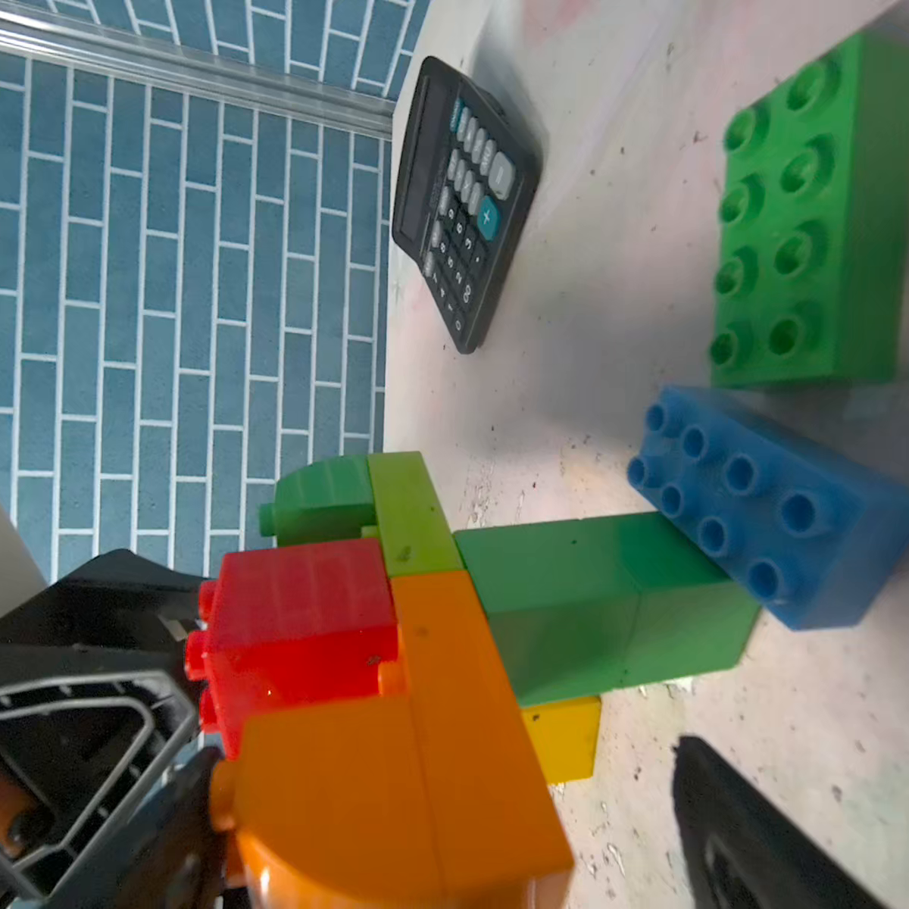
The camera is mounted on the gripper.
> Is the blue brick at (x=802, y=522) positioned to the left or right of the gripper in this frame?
Should be right.
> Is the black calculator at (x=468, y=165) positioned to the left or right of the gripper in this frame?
Should be right.
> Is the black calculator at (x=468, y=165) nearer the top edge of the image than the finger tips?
Yes.
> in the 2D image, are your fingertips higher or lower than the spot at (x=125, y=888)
The fingertips are higher in the 2D image.
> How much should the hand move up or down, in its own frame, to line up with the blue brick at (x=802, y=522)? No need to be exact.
The up/down move of the end effector in its own frame that lines it up with the blue brick at (x=802, y=522) is 3 centimetres up.
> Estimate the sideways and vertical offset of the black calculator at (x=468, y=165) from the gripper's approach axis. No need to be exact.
Move the gripper 2 centimetres to the right and 10 centimetres up.
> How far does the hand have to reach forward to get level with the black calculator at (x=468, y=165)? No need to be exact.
30 centimetres in the pointing direction.
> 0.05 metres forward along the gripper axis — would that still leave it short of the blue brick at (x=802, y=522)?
No
